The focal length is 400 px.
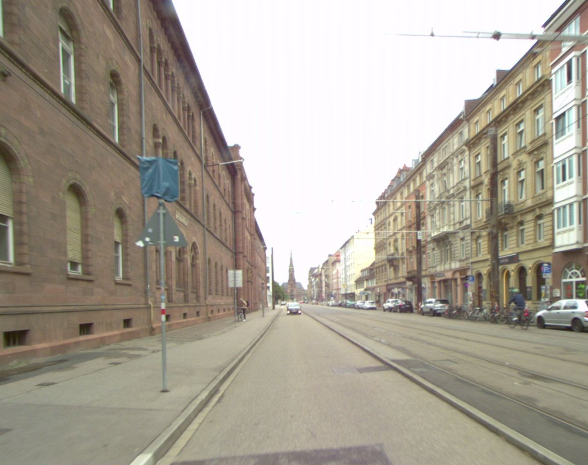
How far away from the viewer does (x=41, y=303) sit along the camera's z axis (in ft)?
34.7

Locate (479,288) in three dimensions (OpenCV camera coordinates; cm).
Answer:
(1712, 514, 3516)

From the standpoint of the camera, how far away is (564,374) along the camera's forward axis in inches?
283

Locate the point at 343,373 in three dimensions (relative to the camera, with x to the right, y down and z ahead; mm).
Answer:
(1144, 3232, 8700)

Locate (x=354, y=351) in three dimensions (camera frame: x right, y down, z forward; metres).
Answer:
(1.92, 3.72, 11.95)

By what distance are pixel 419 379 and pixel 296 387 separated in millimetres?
2423

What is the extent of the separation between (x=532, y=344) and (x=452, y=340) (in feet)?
9.42

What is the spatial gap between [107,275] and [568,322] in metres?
18.8

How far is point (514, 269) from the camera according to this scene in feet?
95.5

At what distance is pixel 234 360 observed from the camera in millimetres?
11174

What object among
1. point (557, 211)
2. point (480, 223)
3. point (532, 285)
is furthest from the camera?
point (480, 223)

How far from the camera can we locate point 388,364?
30.1 ft

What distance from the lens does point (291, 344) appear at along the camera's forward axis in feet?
49.5

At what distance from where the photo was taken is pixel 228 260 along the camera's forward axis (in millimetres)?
42498

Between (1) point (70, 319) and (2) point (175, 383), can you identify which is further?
(1) point (70, 319)

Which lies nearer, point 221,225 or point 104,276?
point 104,276

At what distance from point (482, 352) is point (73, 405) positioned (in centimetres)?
982

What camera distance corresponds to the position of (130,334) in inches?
606

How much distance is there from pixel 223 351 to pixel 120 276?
5.97 metres

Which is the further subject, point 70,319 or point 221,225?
point 221,225

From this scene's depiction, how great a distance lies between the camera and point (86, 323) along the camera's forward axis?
40.8 feet

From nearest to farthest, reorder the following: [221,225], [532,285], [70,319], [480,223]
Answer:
1. [70,319]
2. [532,285]
3. [480,223]
4. [221,225]

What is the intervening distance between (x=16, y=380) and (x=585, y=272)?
27928 millimetres
